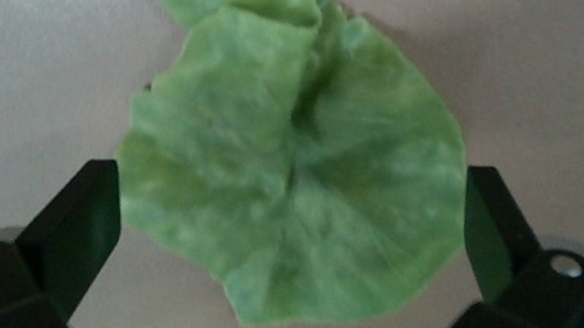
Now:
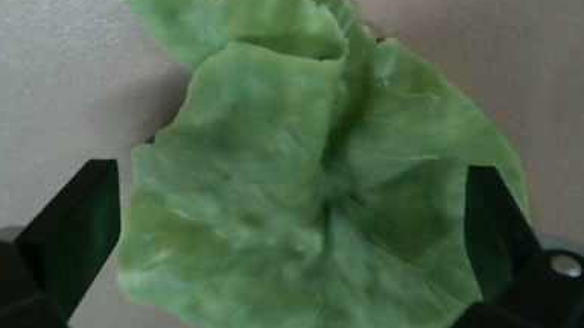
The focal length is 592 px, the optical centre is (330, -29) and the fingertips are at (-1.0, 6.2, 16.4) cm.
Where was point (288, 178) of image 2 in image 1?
[261, 126]
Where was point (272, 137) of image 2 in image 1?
[251, 90]
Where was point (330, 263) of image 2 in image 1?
[291, 205]
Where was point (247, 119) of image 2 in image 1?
[231, 73]
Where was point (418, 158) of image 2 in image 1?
[374, 120]
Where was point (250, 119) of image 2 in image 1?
[233, 73]
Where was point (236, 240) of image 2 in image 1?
[213, 179]
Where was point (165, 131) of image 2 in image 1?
[160, 79]
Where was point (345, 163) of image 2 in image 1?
[311, 119]
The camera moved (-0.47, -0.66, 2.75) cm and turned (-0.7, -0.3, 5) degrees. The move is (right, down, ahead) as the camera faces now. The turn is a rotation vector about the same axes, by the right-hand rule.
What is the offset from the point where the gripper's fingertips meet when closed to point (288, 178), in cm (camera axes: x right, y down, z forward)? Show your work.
Same point in image 1: (261, 126)
Lens distortion: small
Without the rotation = (261, 126) rotated by (0.7, 0.3, -5) degrees = (278, 123)
Disparity in y = 123 − 178 = -55 px
Pixels from centre = 123 − (-29) = 152 px
Depth = (focal length × move down − pixels from centre × move ahead) / disparity = (592 × (-0.66) − 152 × 2.75) / (-55) = (-390.72 − 418) / (-55) = -808.72 / (-55) = 14.7 cm
Right of the camera = (x − centre x) × depth / focal length = (288 − 330) × 14.7 / 592 = -1.0 cm
Down from the camera = (y − centre y) × depth / focal length = (178 − (-29)) × 14.7 / 592 = 5.1 cm
From the fingertips = (right, down, depth) − fingertips = (-1.0, 5.1, 14.7) − (-1.0, 6.2, 16.4) = (0.0, -1.1, -1.7) cm
Between the fingers? maybe
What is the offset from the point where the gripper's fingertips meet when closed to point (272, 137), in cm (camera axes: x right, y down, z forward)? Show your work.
Same point in image 1: (251, 90)
Lens distortion: small
Without the rotation = (251, 90) rotated by (0.7, 0.3, -5) degrees = (265, 89)
Disparity in y = 89 − 137 = -48 px
Pixels from centre = 89 − (-29) = 118 px
Depth = (focal length × move down − pixels from centre × move ahead) / disparity = (592 × (-0.66) − 118 × 2.75) / (-48) = (-390.72 − 324.5) / (-48) = -715.22 / (-48) = 14.9 cm
Right of the camera = (x − centre x) × depth / focal length = (272 − 330) × 14.9 / 592 = -1.5 cm
Down from the camera = (y − centre y) × depth / focal length = (137 − (-29)) × 14.9 / 592 = 4.2 cm
From the fingertips = (right, down, depth) − fingertips = (-1.5, 4.2, 14.9) − (-1.0, 6.2, 16.4) = (-0.5, -2.0, -1.5) cm
Between the fingers? no
